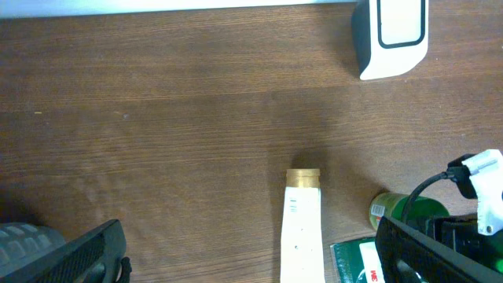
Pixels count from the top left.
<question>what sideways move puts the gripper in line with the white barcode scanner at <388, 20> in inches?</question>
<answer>My estimate is 7.6 inches right.</answer>
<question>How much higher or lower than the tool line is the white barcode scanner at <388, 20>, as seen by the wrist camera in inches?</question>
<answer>Jog 2.7 inches up.</answer>
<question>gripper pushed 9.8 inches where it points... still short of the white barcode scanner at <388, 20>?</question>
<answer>yes</answer>
